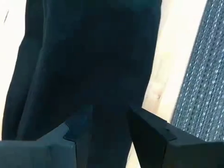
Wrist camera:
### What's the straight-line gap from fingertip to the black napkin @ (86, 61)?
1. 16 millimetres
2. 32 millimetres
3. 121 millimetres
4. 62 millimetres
4.

